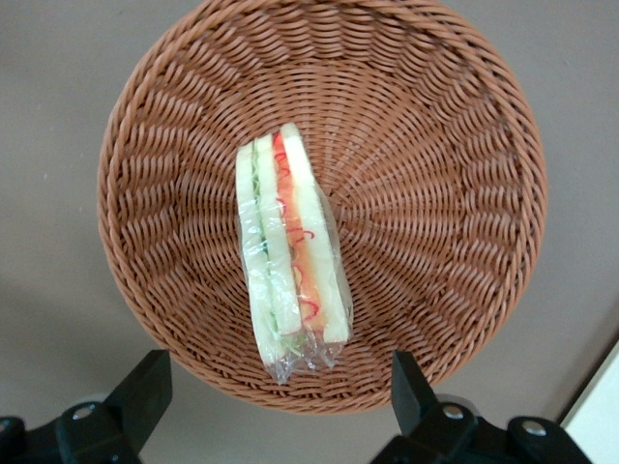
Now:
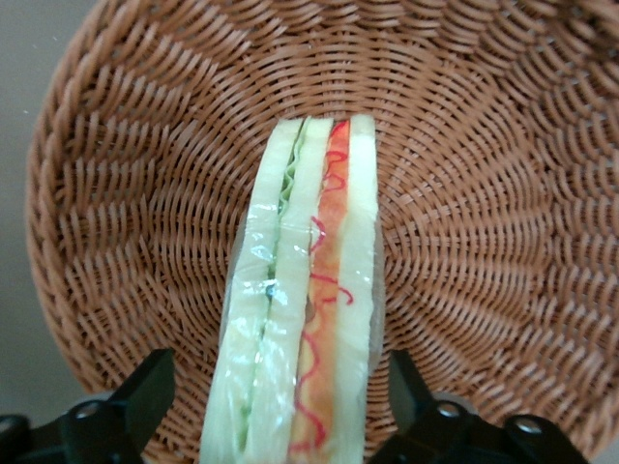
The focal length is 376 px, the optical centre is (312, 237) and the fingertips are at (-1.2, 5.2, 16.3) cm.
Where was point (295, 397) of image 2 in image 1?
[297, 295]
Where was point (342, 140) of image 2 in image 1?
[280, 145]
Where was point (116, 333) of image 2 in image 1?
[191, 326]
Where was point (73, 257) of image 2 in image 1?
[147, 285]
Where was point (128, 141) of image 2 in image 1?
[151, 200]
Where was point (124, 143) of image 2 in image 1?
[150, 202]
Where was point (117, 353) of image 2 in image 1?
[197, 338]
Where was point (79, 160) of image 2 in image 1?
[128, 223]
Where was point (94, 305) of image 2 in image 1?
[171, 312]
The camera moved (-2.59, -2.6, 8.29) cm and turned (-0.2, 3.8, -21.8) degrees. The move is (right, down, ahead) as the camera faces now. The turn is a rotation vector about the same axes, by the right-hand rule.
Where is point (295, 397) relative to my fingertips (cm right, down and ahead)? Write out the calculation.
Match in image 1: (297, 295)
Lens distortion: small
With the camera's turn undone = (297, 295) rotated by (0.2, -3.8, 21.8) degrees = (252, 280)
Parallax in y = 280 − 397 = -117 px
Pixels from centre = 280 − 237 = 43 px
Depth = (focal length × move down − pixels from centre × move ahead) ÷ parallax = (376 × (-2.6) − 43 × 8.29) ÷ (-117) = (-977.6 − 356.47) ÷ (-117) = -1334.07 ÷ (-117) = 11.4 cm
Right of the camera = (x − centre x) × depth ÷ focal length = (295 − 312) × 11.4 ÷ 376 = -0.5 cm
Down from the camera = (y − centre y) × depth ÷ focal length = (397 − 237) × 11.4 ÷ 376 = 4.9 cm
Offset = (right, down, depth) − fingertips = (-0.5, 4.9, 11.4) − (-1.2, 5.2, 16.3) = (0.7, -0.3, -4.9) cm
Between the fingers? maybe
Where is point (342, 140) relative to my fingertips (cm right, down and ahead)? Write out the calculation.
Match in image 1: (280, 145)
Lens distortion: small
With the camera's turn undone = (280, 145) rotated by (0.2, -3.8, 21.8) degrees = (292, 133)
Parallax in x = 292 − 342 = -50 px
Pixels from centre = 292 − 312 = -20 px
Depth = (focal length × move right − pixels from centre × move ahead) ÷ parallax = (376 × (-2.59) − (-20) × 8.29) ÷ (-50) = (-973.84 − (-165.8)) ÷ (-50) = -808.04 ÷ (-50) = 16.2 cm
Right of the camera = (x − centre x) × depth ÷ focal length = (342 − 312) × 16.2 ÷ 376 = 1.3 cm
Down from the camera = (y − centre y) × depth ÷ focal length = (140 − 237) × 16.2 ÷ 376 = -4.2 cm
Offset = (right, down, depth) − fingertips = (1.3, -4.2, 16.2) − (-1.2, 5.2, 16.3) = (2.5, -9.4, -0.1) cm
Between the fingers? no
